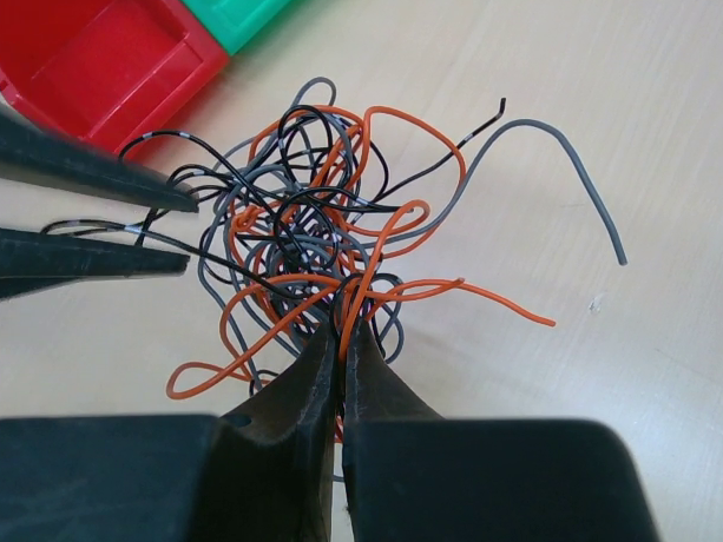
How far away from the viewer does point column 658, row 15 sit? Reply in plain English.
Roughly 11.3 in.
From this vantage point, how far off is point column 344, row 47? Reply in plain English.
I'd estimate 13.1 in.
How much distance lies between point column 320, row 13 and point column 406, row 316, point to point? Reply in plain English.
Roughly 9.5 in.
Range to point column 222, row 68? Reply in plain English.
Point column 222, row 68 sits about 12.8 in away.
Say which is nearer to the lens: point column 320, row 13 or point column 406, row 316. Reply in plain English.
The nearer one is point column 406, row 316.
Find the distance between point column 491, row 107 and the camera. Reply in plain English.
That's 11.6 in.
